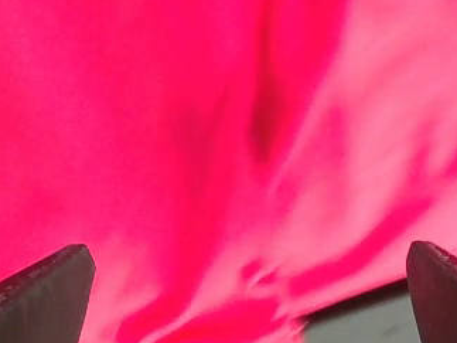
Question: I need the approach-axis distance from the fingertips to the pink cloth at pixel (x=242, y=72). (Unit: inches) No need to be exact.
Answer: ~2 in

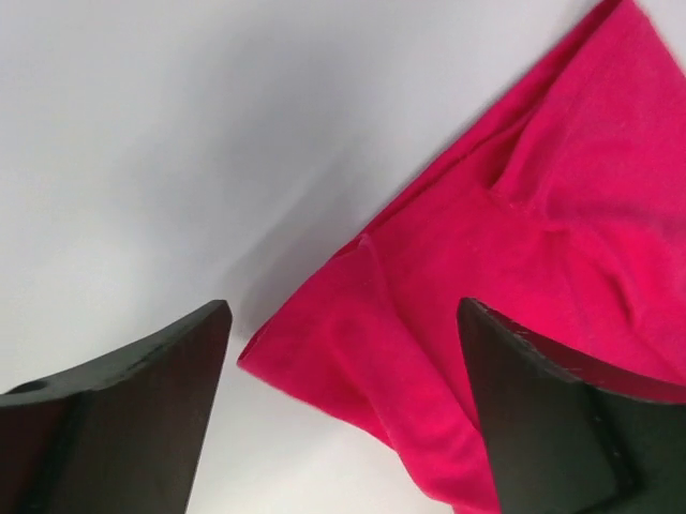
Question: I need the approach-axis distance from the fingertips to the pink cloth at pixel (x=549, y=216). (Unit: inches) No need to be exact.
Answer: ~2 in

